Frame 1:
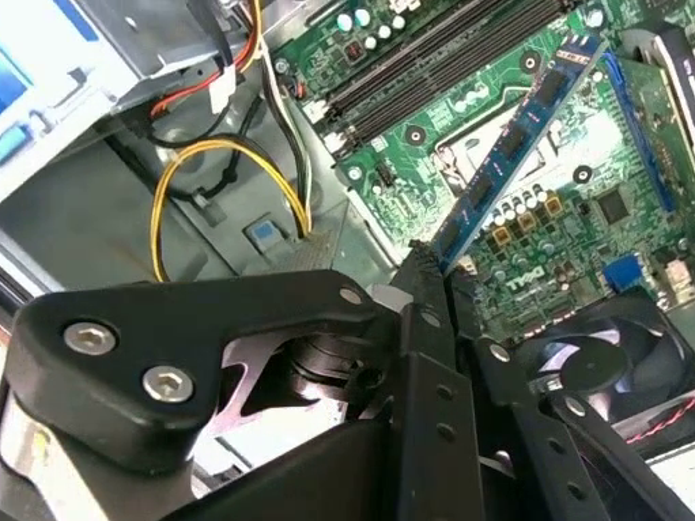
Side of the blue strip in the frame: left.
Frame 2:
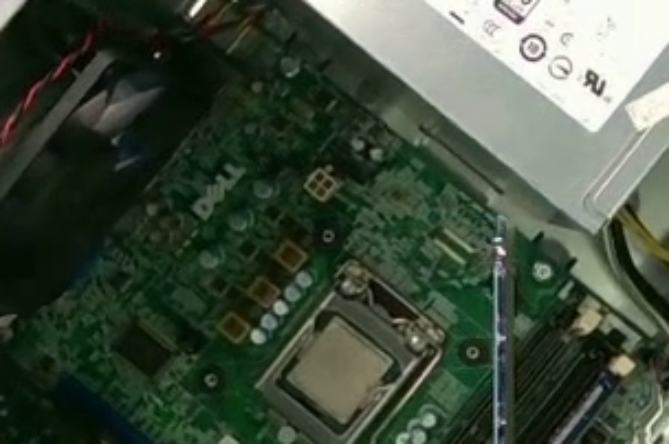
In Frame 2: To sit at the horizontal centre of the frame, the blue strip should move right.
